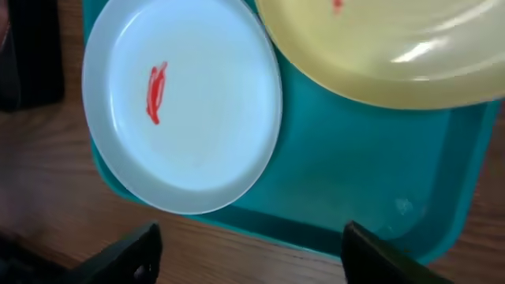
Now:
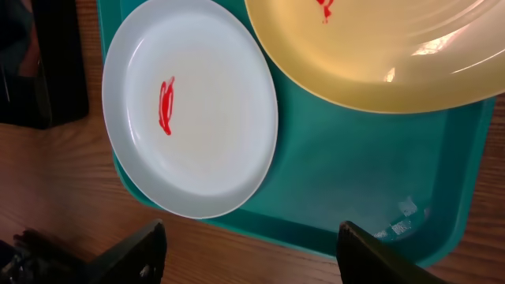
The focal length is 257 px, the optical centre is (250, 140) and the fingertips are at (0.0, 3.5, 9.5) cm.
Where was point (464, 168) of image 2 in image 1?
[464, 168]
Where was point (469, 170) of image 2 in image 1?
[469, 170]
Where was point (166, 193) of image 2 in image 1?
[150, 187]
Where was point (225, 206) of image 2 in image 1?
[216, 202]
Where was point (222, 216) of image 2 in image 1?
[212, 212]
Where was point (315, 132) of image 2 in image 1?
[316, 126]
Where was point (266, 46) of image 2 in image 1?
[273, 32]
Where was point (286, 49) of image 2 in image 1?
[294, 36]
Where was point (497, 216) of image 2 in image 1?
[490, 216]
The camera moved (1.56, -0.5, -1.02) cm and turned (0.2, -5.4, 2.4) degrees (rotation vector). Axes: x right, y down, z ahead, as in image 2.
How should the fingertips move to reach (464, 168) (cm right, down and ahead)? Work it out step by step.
Match in image 1: (464, 168)
Lens distortion: small
Without the rotation = (464, 168) rotated by (-0.2, 5.4, -2.4) degrees = (510, 161)
Parallax in x = 510 − 464 = 46 px
Pixels from centre = 510 − 250 = 260 px
Depth = (focal length × move right − pixels from centre × move ahead) / parallax = (257 × 1.56 − 260 × (-1.02)) / 46 = (400.92 − (-265.2)) / 46 = 666.12 / 46 = 14.5 cm
Right of the camera ≈ 12.3 cm
Down from the camera ≈ 1.6 cm
Offset = (right, down, depth) − fingertips = (12.3, 1.6, 14.5) − (0.0, 3.5, 9.5) = (12.3, -1.9, 5.0) cm
Would the fingertips close on that exact spot? no
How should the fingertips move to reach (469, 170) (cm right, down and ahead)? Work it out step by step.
Match in image 1: (469, 170)
Lens distortion: small
Without the rotation = (469, 170) rotated by (-0.2, 5.4, -2.4) degrees = (516, 163)
Parallax in x = 516 − 469 = 47 px
Pixels from centre = 516 − 250 = 266 px
Depth = (focal length × move right − pixels from centre × move ahead) / parallax = (257 × 1.56 − 266 × (-1.02)) / 47 = (400.92 − (-271.32)) / 47 = 672.24 / 47 = 14.3 cm
Right of the camera ≈ 12.4 cm
Down from the camera ≈ 1.7 cm
Offset = (right, down, depth) − fingertips = (12.4, 1.7, 14.3) − (0.0, 3.5, 9.5) = (12.4, -1.8, 4.8) cm
Would the fingertips close on that exact spot? no
